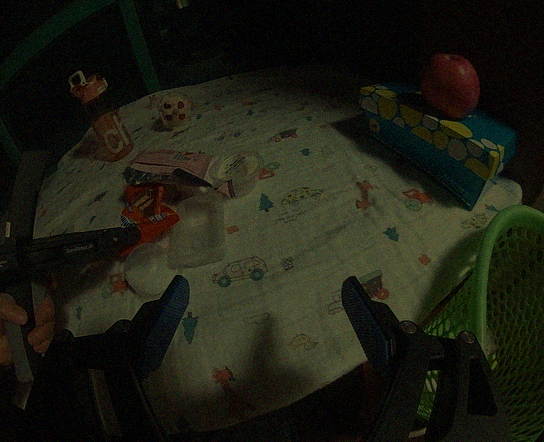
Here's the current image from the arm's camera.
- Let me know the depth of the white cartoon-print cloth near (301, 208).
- about 26.4 centimeters
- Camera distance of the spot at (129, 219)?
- about 23.3 centimeters
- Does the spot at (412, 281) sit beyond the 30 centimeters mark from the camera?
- no
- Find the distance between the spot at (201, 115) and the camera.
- about 49.6 centimeters
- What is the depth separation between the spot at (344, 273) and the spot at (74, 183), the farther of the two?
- about 22.8 centimeters
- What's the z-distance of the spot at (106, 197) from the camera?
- about 34.9 centimeters
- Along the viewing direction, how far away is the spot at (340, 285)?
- about 19.2 centimeters
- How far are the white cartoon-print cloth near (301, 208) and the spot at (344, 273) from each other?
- about 9.5 centimeters
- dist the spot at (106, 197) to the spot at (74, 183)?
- about 21.7 centimeters
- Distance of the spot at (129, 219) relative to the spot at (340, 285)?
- about 23.5 centimeters
